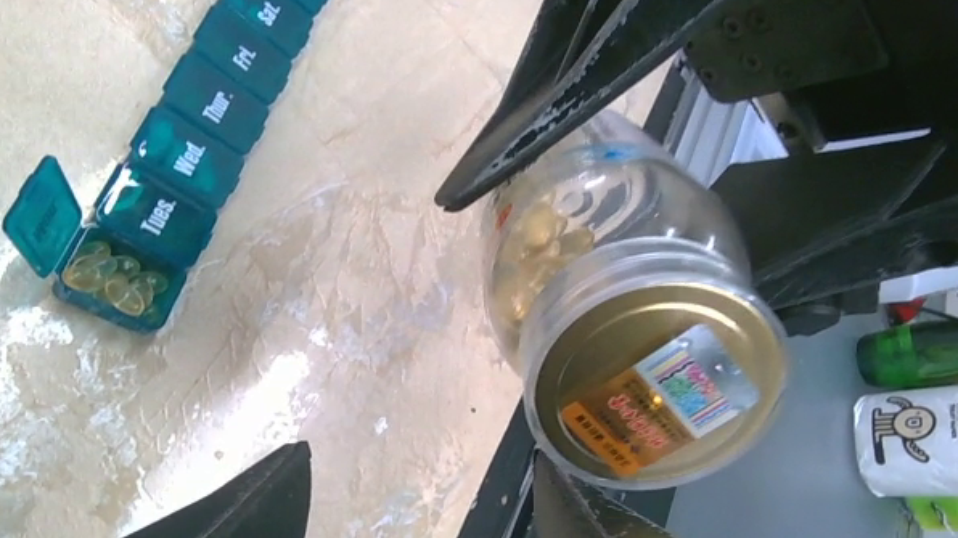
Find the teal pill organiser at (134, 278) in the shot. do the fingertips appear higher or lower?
The fingertips are lower in the shot.
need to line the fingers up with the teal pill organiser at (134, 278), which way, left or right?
Left, I think.
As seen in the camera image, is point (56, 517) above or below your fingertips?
In the camera image, point (56, 517) is below the fingertips.
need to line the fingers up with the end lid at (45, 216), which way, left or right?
Left, I think.
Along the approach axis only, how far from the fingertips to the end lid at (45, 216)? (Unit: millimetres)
Approx. 85 mm.
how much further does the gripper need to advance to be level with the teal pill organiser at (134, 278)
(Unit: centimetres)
Around 9.9 cm forward.
